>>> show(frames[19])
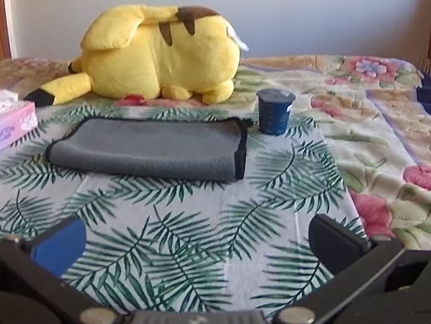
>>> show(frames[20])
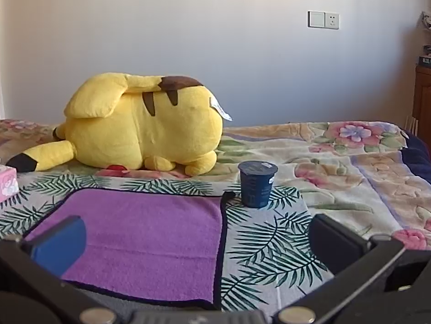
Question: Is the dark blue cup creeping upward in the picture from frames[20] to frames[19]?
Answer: yes

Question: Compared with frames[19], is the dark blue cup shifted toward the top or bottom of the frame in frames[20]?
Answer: bottom

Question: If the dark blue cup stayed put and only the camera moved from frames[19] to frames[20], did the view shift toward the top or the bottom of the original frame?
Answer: the top

